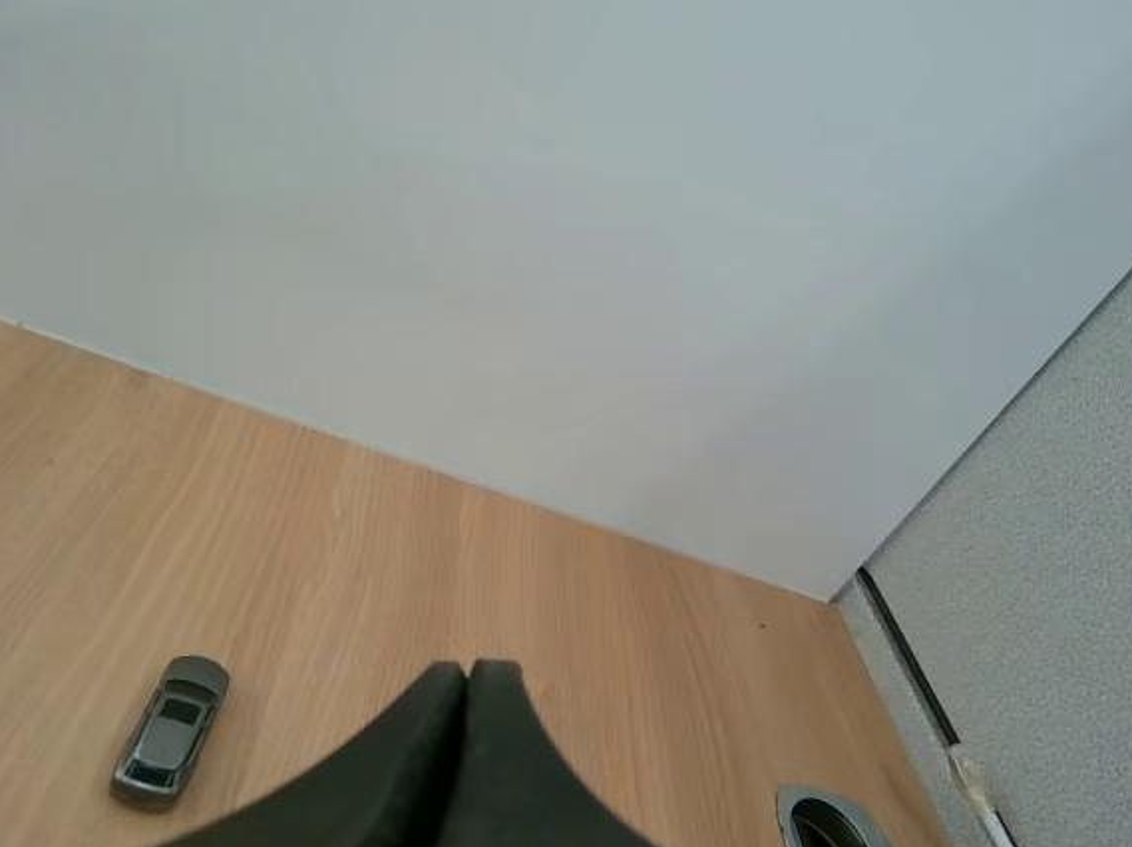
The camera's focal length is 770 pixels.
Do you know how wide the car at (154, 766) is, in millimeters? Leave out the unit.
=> 25
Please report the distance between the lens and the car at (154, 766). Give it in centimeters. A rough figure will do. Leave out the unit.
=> 28
